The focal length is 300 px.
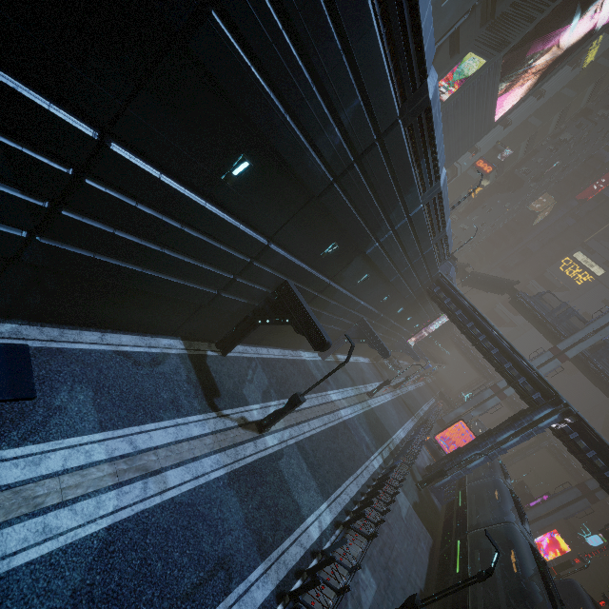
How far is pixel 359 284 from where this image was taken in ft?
63.6

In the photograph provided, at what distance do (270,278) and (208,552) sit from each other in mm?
9331

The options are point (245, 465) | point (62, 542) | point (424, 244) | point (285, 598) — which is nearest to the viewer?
point (62, 542)

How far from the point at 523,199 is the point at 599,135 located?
54.0ft

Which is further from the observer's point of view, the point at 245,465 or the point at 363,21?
the point at 245,465

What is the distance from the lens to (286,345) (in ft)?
69.3

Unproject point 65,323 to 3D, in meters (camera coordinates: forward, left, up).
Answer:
(9.48, 7.45, -0.58)

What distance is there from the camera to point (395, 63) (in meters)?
9.03

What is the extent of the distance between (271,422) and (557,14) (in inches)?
3049

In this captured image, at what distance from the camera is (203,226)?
358 inches

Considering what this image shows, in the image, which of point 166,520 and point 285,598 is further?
point 285,598

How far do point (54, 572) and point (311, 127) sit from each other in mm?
11527

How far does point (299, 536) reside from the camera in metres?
11.2

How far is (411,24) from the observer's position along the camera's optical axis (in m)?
8.15

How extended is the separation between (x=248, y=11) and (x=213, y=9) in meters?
0.66

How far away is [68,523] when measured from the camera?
654 cm

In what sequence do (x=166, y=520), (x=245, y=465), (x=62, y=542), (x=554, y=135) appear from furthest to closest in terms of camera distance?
(x=554, y=135) > (x=245, y=465) > (x=166, y=520) > (x=62, y=542)

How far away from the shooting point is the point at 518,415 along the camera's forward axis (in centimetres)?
2481

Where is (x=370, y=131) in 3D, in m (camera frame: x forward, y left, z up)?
(9.62, -2.09, 5.45)

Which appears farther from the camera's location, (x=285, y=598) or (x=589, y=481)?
(x=589, y=481)

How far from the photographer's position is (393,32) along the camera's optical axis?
798 centimetres

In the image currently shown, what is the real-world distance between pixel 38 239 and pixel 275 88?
6.49m

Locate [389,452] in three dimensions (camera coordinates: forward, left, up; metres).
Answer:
(23.42, -6.55, -11.38)
